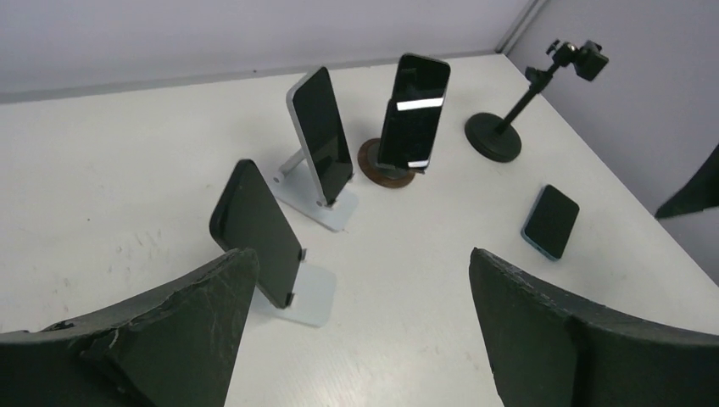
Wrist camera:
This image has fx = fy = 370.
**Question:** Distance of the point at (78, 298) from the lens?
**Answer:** It's 34.2 cm away.

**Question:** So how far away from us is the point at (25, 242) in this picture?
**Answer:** Depth: 35.3 cm.

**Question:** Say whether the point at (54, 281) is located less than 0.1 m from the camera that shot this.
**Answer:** no

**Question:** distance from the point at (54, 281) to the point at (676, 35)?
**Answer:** approx 97.3 cm

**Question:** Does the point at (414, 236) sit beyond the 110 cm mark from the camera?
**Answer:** no

